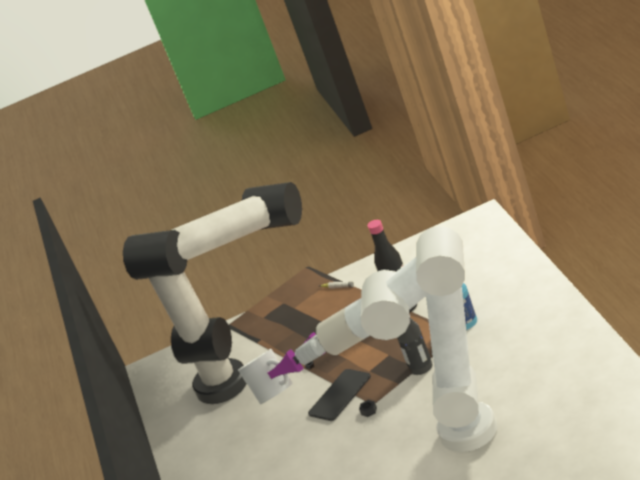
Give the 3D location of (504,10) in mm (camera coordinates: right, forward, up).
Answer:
(661, 5261, 822)

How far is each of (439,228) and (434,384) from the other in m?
0.337

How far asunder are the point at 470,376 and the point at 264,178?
3.237m

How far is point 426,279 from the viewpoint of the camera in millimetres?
2624

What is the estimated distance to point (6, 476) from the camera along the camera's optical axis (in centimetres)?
482.3

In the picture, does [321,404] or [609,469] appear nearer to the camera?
[609,469]

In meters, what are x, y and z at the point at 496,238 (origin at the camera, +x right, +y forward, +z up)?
(0.410, 3.408, 0.003)

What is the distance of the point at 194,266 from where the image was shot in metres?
5.550

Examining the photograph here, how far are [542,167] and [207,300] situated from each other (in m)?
1.307

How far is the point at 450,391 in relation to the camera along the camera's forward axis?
2766mm

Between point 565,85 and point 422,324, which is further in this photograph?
point 565,85

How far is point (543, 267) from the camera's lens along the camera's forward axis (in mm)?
3252

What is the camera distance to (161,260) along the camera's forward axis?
9.862 ft

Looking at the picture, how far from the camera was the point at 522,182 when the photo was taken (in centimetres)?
476.7

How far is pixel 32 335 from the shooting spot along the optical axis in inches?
217.20

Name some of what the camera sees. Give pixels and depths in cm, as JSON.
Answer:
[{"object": "nut", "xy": [368, 408], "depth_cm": 301.3}, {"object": "bottle", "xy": [415, 349], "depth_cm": 304.1}]

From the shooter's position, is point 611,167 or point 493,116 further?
point 611,167

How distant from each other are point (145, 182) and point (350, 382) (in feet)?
10.813
